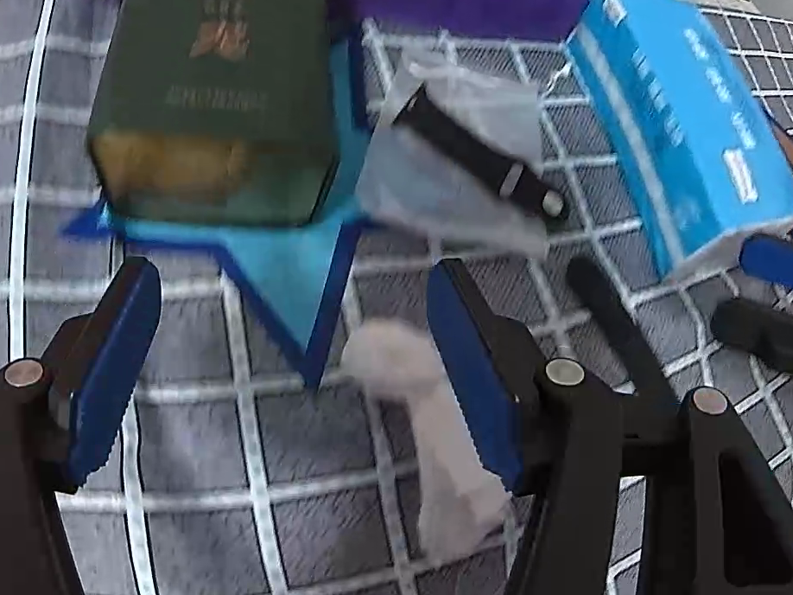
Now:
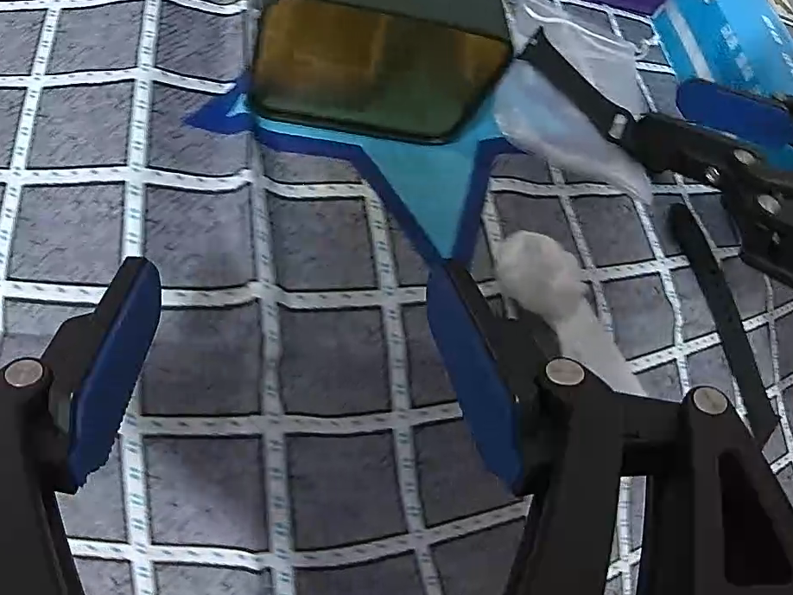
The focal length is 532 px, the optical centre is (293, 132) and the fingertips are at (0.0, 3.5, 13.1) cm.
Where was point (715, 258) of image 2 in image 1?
[627, 306]
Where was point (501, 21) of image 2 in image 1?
[343, 105]
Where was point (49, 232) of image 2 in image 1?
out of view
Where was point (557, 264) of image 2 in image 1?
[409, 350]
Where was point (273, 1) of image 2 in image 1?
[100, 132]
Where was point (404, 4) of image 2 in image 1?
[211, 129]
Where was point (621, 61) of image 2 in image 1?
[521, 104]
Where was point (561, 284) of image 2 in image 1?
[411, 371]
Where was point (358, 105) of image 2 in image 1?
[217, 202]
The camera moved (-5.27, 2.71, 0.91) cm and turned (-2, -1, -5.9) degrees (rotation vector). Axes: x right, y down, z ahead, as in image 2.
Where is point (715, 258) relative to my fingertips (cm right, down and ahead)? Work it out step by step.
In image 1: (627, 306)
Lens distortion: too large to triangulate
Depth ≈ 18.6 cm
Right of the camera ≈ 19.8 cm
Down from the camera ≈ 5.9 cm
From the fingertips = (right, down, depth) - fingertips = (19.8, 5.9, 18.6) - (0.0, 3.5, 13.1) = (19.8, 2.4, 5.5) cm
Between the fingers? no
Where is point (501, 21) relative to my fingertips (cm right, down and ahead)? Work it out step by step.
In image 1: (343, 105)
Lens distortion: too large to triangulate
Depth ≈ 15.2 cm
Right of the camera ≈ 6.4 cm
Down from the camera ≈ -3.4 cm
From the fingertips = (right, down, depth) - fingertips = (6.4, -3.4, 15.2) - (0.0, 3.5, 13.1) = (6.4, -6.9, 2.1) cm
Between the fingers? no
